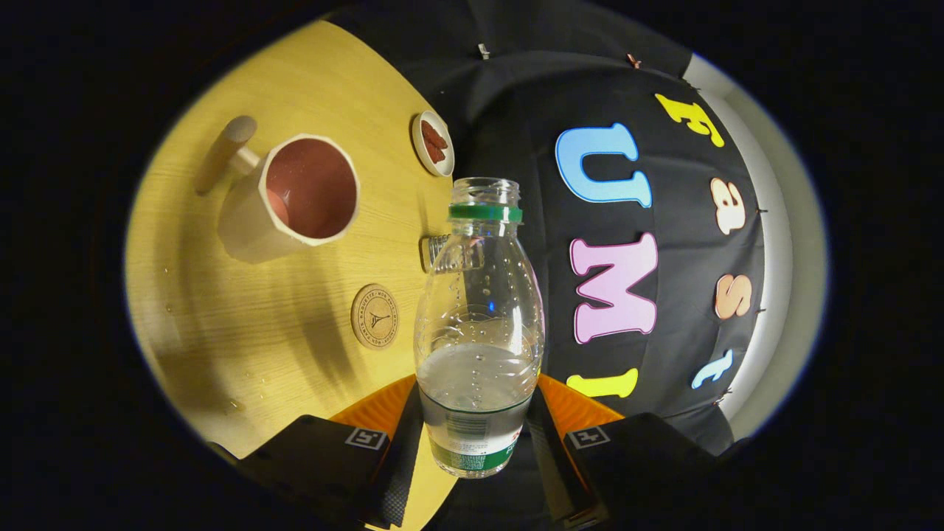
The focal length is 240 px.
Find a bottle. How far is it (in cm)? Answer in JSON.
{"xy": [478, 324], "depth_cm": 9.3}
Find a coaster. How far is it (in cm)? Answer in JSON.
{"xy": [375, 316], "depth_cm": 28.5}
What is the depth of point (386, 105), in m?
0.416
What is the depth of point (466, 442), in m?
0.096
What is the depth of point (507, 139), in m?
0.646
